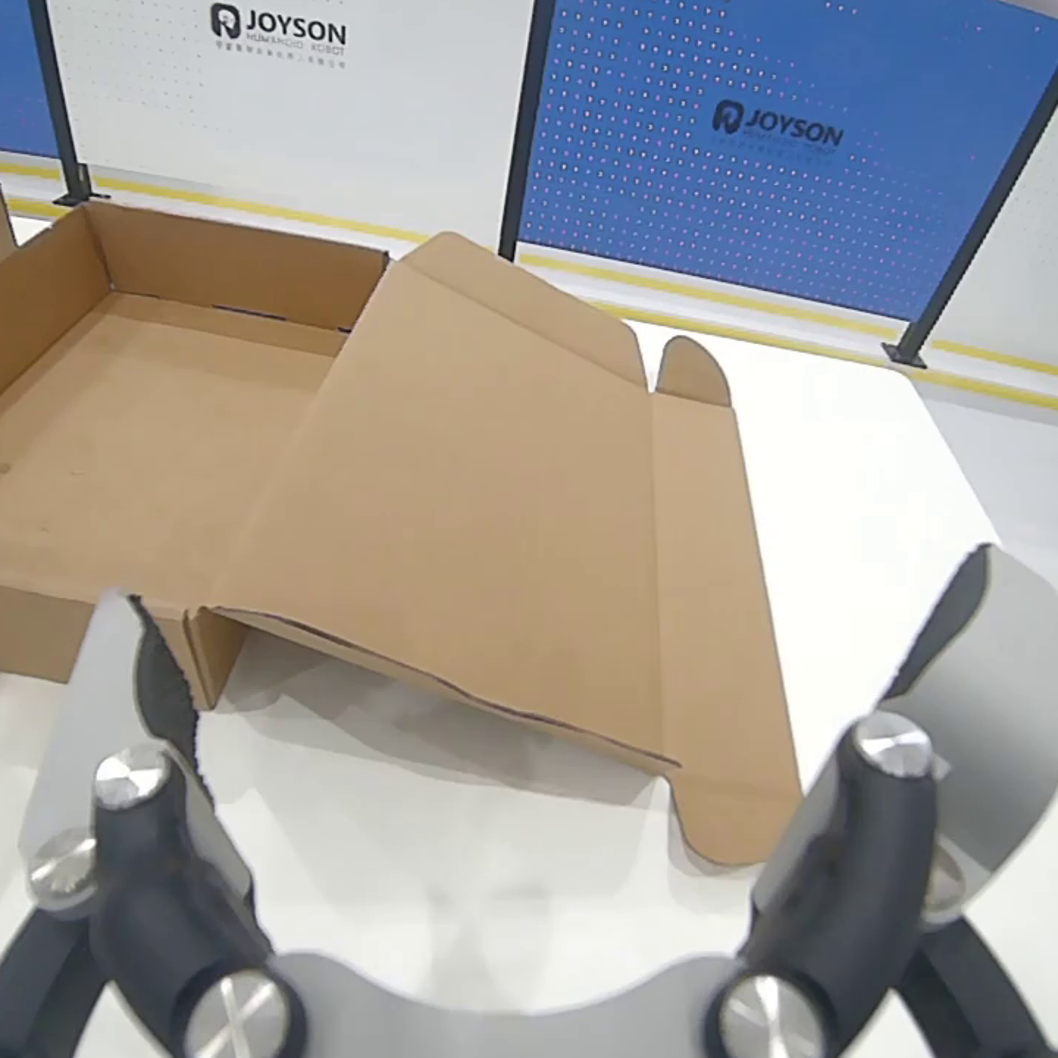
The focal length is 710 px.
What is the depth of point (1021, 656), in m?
0.083
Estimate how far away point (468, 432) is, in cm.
38.4
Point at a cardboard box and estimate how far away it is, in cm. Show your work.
Pixel: (491, 519)
Endpoints: (312, 405), (773, 636)
Apparent size = √((773 - 312)² + (636 - 405)²) = 516 px
Actual size ≈ 26.9 cm
Depth = focal length · actual size / apparent size = 710 · 26.9 / 516 = 37.0 cm
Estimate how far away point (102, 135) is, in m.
2.236
